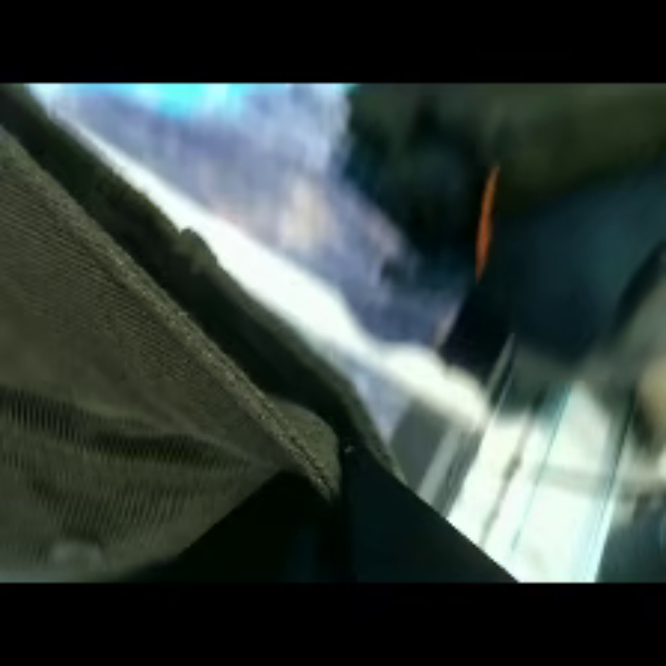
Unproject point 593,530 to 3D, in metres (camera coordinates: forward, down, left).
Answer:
(0.505, 0.132, -0.200)

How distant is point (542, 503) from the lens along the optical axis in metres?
0.508

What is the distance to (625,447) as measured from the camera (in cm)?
55.1

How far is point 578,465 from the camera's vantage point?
53.4 cm

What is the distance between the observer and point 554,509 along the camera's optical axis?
50.7 centimetres

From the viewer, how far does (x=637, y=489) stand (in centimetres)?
53.3

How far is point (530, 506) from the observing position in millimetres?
504

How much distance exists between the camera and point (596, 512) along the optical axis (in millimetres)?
514

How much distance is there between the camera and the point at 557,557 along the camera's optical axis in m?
0.486

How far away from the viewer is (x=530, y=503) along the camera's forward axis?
50.5 centimetres
